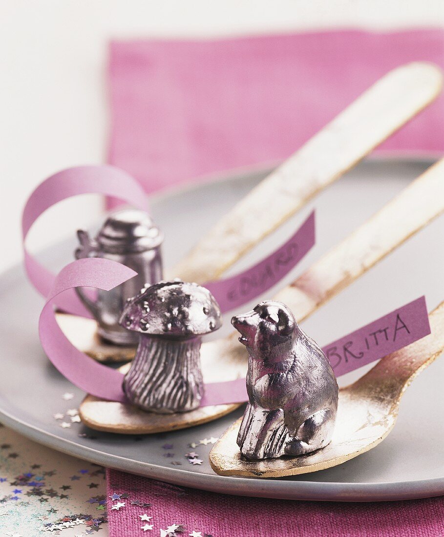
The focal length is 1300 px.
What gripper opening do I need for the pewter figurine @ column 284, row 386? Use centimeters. 1.5 cm
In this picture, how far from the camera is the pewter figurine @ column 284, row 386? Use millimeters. 222 mm
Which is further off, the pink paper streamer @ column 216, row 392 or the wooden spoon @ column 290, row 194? the wooden spoon
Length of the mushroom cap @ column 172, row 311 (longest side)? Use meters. 0.018 m
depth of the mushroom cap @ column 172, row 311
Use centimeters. 23.6 cm
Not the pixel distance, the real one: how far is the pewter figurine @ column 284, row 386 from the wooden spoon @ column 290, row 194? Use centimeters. 10.2 cm
